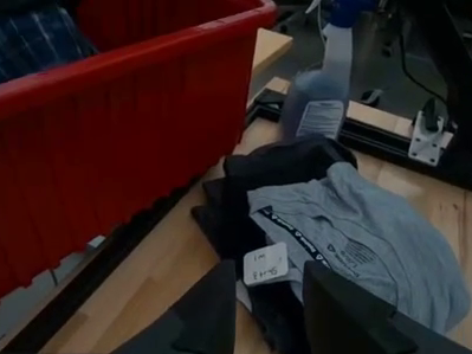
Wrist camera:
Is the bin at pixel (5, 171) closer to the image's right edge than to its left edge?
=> No
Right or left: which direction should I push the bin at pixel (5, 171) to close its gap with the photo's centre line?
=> Right
